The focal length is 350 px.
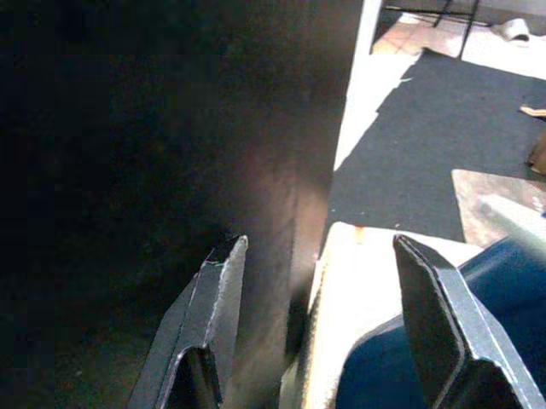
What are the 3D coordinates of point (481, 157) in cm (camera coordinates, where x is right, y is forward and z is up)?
(59.3, 98.4, 14.0)

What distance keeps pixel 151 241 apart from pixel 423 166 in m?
0.972

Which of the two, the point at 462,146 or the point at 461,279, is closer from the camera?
the point at 461,279

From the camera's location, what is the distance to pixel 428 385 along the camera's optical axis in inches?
3.07

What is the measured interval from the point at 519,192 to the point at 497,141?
21.4 centimetres

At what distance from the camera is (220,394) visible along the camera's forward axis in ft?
0.248

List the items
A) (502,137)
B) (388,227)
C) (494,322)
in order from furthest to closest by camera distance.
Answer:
(502,137), (388,227), (494,322)

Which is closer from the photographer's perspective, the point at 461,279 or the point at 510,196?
the point at 461,279

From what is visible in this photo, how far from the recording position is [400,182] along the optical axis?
90.4cm

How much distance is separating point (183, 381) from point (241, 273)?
0.134ft

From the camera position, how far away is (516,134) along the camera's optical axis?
3.471ft

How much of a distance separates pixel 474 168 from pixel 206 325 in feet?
3.457

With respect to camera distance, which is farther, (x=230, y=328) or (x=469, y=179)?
(x=469, y=179)

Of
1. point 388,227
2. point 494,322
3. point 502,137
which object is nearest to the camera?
point 494,322

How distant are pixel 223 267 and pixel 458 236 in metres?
0.837

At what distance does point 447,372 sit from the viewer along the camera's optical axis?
7.1 cm

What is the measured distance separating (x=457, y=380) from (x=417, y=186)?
90.0 cm

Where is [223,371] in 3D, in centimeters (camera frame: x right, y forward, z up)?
(-1.1, 7.8, -3.7)

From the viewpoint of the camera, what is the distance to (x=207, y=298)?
0.256ft

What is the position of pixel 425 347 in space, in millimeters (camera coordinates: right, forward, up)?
(37, 83, -34)

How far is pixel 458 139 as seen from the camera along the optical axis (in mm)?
1034

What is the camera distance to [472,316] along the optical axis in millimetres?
73

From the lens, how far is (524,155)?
3.259 feet
